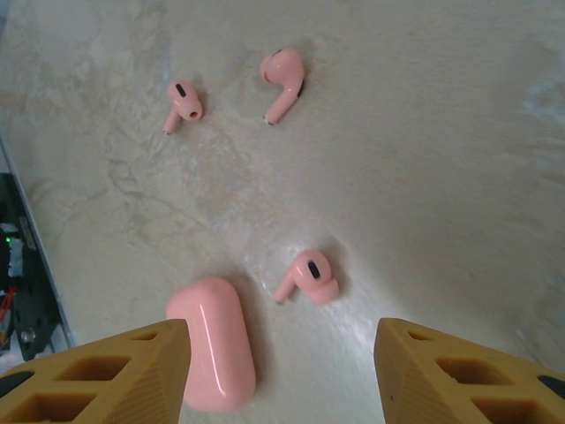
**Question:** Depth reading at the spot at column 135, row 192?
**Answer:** 23.1 cm

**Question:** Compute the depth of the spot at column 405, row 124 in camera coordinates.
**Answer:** 12.5 cm

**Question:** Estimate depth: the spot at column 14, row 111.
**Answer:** 38.7 cm

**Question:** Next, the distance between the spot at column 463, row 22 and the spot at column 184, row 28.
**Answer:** 15.6 cm

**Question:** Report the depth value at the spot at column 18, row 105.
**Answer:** 38.1 cm

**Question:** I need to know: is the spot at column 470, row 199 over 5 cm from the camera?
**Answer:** yes

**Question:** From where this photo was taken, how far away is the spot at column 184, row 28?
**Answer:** 20.6 cm

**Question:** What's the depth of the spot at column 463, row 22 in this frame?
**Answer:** 11.5 cm

